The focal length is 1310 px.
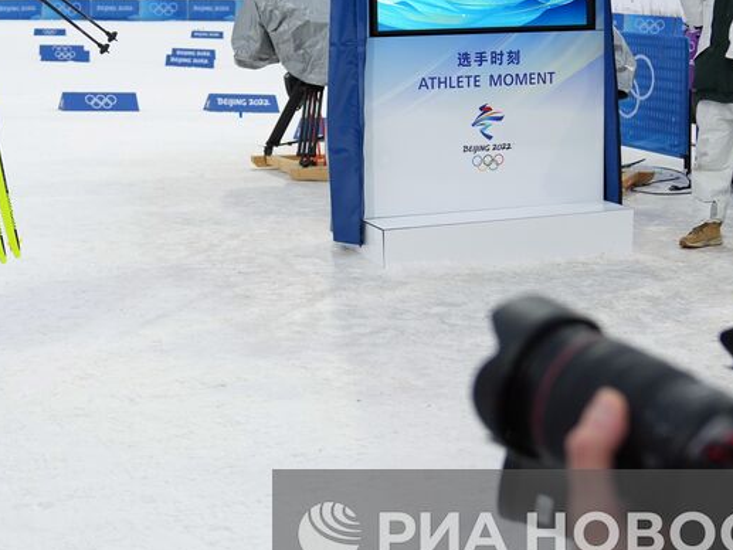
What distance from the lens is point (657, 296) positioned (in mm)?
5391

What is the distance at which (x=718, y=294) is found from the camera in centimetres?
542

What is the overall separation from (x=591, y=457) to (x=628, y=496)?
0.11ft

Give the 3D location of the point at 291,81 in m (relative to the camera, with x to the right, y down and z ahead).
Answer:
(-0.49, -1.26, 8.40)

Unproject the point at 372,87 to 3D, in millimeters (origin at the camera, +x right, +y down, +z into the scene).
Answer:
(24, -854, 5906)

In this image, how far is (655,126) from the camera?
346 inches

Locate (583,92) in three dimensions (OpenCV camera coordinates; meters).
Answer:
(1.03, -0.88, 6.30)

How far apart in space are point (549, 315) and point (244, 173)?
24.2 ft

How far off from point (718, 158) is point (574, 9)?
97 centimetres

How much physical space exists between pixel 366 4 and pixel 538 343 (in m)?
4.95

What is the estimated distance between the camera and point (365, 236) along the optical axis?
5.98m

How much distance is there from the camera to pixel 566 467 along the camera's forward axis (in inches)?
37.4

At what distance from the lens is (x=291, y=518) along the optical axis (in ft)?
10.6

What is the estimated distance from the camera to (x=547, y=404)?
37.9 inches

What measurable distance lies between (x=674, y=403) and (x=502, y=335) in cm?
18

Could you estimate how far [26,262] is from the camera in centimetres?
592

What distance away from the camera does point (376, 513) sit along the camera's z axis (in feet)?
10.8
